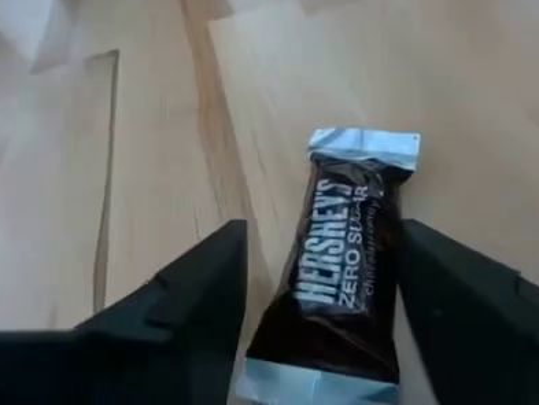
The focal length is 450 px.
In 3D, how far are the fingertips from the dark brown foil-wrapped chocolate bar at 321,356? Approximately 34 millimetres.
